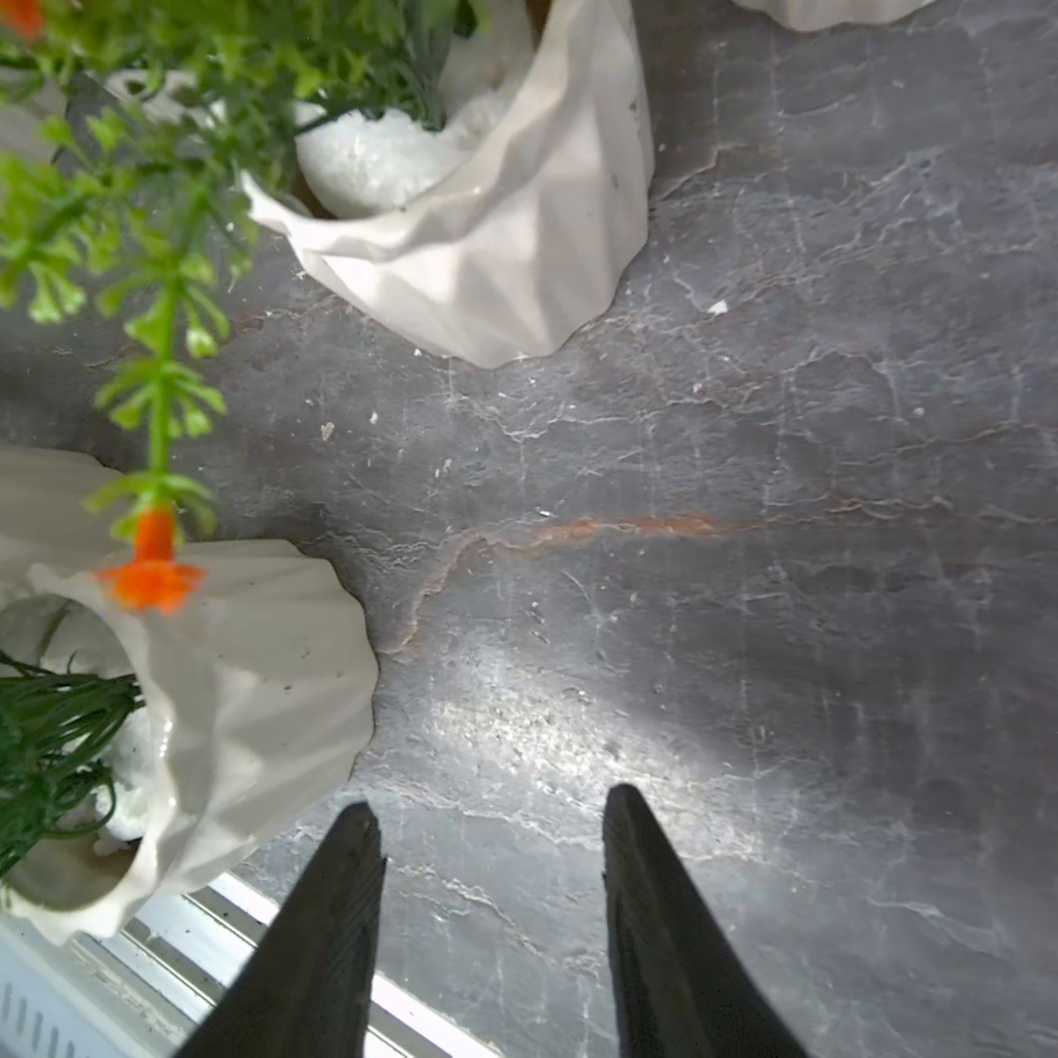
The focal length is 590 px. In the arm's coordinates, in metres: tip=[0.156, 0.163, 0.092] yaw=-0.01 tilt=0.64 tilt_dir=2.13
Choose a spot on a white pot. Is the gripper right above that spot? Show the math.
White pot: pixel (490, 266)
Spot straight below the gripper: (591, 715)
Error right in the picture ≈ -0.009 m
Error up in the picture ≈ 0.101 m
Picture right, in the arm's axes = (cos(yaw), sin(yaw)) = (cos(-0.01), sin(-0.01)) = (1.000, -0.010)
Picture up, in the arm's axes = (-sin(yaw), cos(yaw)) = (0.010, 1.000)
Move = error right × picture right + error up × picture up = -0.009 × (1.000, -0.010) + 0.101 × (0.010, 1.000) = (-0.008, 0.101) m
Goal = tip + move = (0.156, 0.163) + (-0.008, 0.101) = (0.148, 0.264) m
Distance to move = √((-0.008)² + 0.101²) = 0.101 m
Lined up (within 0.02 m)? 0.101 ≥ 0.02, so no
